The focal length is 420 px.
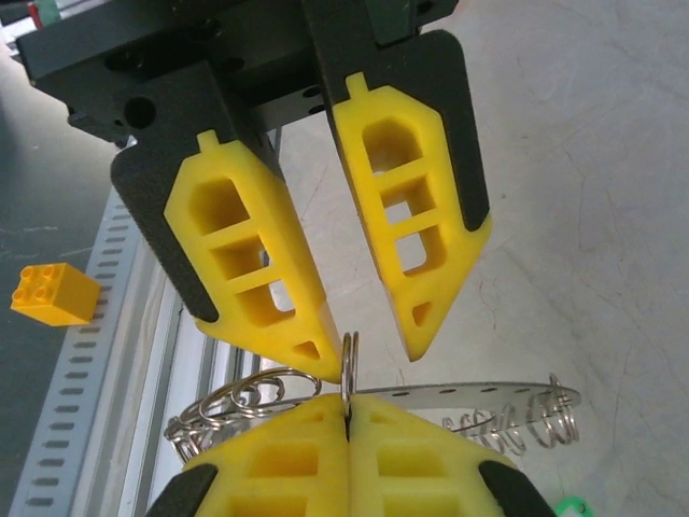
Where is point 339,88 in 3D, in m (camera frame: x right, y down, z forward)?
(0.000, -0.033, 0.081)

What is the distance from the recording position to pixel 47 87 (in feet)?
0.26

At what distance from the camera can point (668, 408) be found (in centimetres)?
23.5

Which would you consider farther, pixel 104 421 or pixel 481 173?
pixel 104 421

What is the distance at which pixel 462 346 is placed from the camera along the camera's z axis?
267 millimetres

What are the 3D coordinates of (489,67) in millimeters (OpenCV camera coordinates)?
(133, -171, 374)

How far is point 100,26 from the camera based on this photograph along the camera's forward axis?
0.08 meters

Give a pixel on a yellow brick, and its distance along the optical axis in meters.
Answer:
(54, 293), 0.278 meters

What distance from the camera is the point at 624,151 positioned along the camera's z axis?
0.32 m

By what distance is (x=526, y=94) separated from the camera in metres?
0.35

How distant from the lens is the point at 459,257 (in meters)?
0.09

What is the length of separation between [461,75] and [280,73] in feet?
0.15

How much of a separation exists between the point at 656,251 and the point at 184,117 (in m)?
0.31

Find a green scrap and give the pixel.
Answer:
[571, 504]

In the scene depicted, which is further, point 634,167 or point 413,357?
point 634,167

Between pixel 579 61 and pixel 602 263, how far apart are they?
0.639ft

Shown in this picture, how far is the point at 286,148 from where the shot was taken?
36.3cm

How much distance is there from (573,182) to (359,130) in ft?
0.93

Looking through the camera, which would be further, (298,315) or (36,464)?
(36,464)
